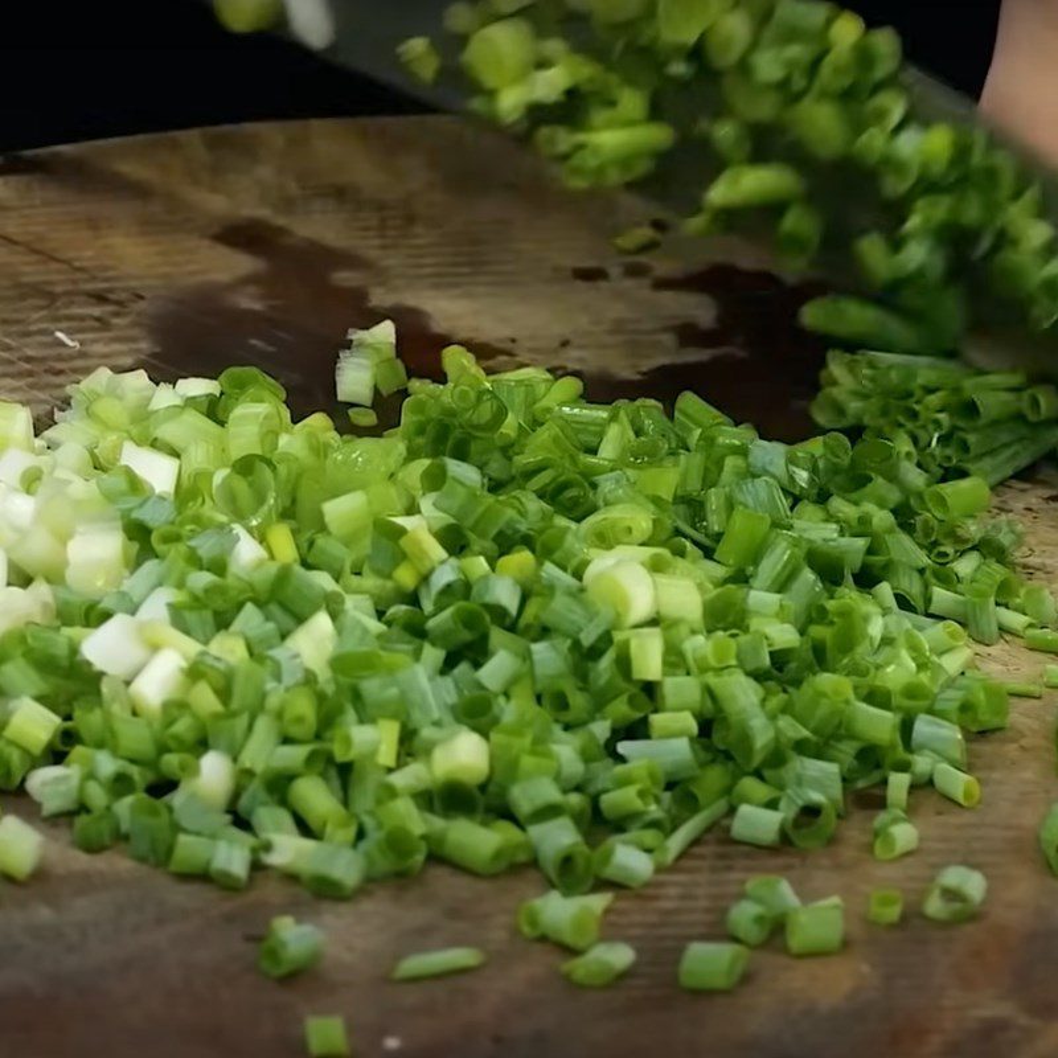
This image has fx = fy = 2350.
From the image, estimate how long the hollow scallion tube near 565,918 really is.
It measures roughly 0.01m.
